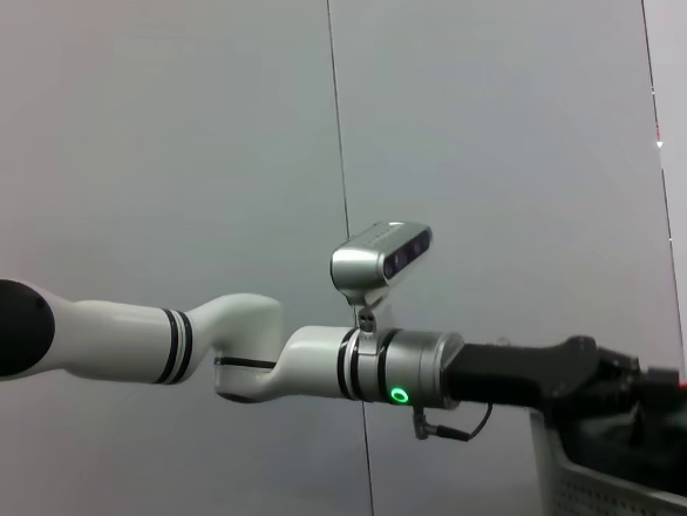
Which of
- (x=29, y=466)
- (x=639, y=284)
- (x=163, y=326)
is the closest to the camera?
(x=163, y=326)

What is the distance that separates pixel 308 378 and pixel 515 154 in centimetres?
43.2

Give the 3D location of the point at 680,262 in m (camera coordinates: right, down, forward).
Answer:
(0.404, 0.005, 0.858)

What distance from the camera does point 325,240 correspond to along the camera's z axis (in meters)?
0.797

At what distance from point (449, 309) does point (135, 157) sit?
0.387m

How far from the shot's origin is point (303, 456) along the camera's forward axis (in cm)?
77.3

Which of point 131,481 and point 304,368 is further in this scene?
point 131,481

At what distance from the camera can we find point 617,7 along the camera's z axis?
88.9cm

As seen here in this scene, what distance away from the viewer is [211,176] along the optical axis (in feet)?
2.559

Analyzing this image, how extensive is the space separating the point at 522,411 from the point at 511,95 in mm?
373

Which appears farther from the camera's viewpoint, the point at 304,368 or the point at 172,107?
the point at 172,107

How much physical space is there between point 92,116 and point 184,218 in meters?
0.144

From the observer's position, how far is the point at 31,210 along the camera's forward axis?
2.436 feet

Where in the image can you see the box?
(618,490)

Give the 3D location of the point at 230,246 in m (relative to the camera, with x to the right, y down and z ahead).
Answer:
(-0.124, -0.012, 0.778)

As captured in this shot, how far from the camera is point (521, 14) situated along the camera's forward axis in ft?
2.838

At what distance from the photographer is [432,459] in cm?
79.9

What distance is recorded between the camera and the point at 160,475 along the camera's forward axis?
0.745 m
